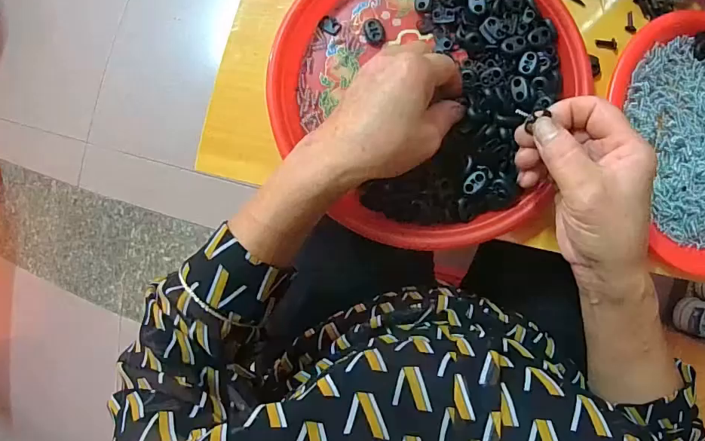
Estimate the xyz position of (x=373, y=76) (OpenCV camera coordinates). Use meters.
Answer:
(0.012, -0.087, 0.272)

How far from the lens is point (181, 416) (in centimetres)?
24.2

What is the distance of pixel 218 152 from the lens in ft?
1.231

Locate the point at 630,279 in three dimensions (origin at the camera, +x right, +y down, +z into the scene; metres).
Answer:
(0.158, 0.035, 0.230)

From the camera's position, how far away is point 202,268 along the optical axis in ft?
0.945

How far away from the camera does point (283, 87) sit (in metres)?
0.338

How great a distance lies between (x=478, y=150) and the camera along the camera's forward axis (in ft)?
1.052

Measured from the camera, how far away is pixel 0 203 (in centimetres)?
101.3

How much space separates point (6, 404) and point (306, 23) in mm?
1441

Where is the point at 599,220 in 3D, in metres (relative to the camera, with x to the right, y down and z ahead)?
(0.128, 0.001, 0.218)

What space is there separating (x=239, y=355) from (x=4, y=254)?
1138mm

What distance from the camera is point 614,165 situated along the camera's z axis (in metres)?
0.222

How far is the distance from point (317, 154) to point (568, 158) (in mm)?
141

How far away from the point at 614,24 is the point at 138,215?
0.936 metres

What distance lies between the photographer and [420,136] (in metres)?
0.271

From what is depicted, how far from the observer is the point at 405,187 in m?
0.344
